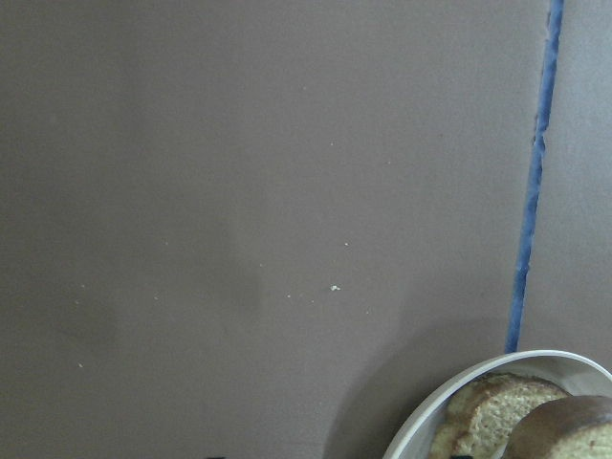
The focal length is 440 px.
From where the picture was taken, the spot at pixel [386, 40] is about 9 in away.
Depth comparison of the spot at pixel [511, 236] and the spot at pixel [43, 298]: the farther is the spot at pixel [511, 236].
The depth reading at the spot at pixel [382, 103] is 9 in.
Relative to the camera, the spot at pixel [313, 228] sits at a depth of 9 in.
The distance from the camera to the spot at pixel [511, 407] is 10 in.
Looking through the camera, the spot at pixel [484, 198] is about 10 in away.
